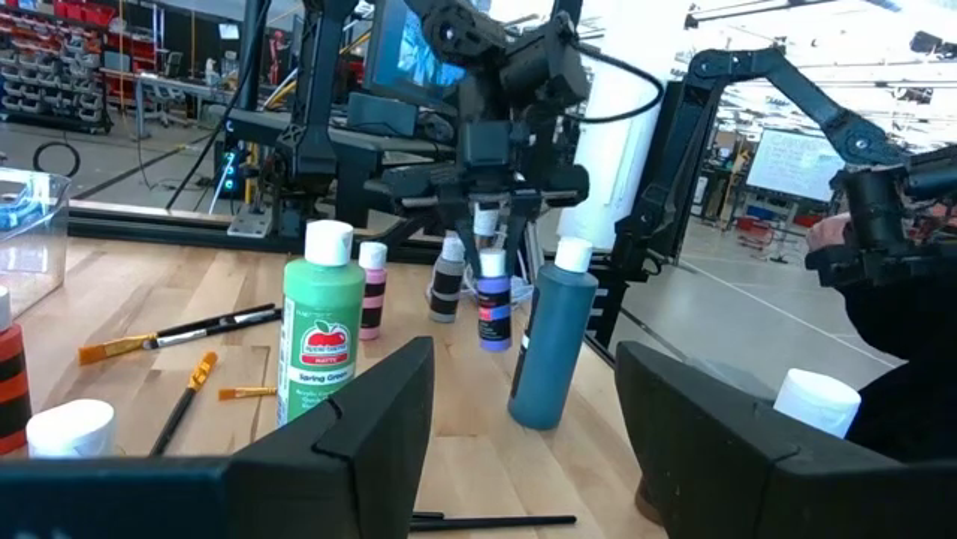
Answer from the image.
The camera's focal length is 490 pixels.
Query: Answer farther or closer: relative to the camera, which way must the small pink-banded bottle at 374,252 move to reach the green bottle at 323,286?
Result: closer
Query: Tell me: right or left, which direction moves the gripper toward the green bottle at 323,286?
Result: left
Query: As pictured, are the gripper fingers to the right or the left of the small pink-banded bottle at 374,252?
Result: right
